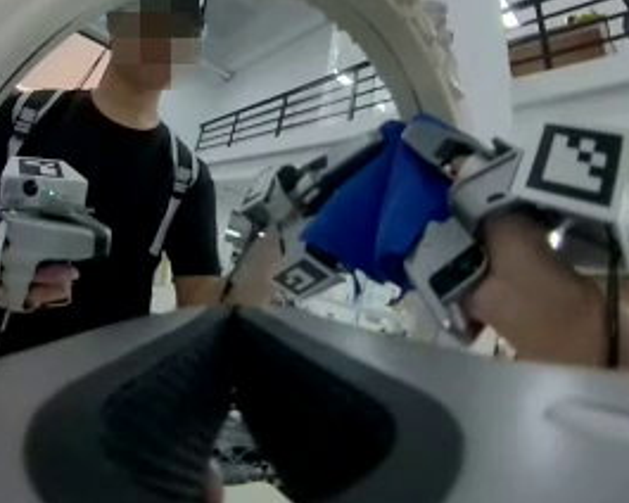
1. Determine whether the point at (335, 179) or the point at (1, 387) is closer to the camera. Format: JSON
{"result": "point at (1, 387)"}
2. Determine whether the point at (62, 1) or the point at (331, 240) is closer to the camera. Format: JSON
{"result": "point at (62, 1)"}
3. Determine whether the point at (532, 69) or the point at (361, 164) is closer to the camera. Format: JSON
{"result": "point at (361, 164)"}
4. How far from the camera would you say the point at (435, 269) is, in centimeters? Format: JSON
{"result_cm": 25.2}
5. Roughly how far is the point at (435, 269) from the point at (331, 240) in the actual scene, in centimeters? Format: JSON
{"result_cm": 10.6}
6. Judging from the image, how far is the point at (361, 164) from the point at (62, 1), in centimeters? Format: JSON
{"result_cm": 29.4}
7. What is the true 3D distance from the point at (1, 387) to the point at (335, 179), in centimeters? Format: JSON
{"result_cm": 33.2}
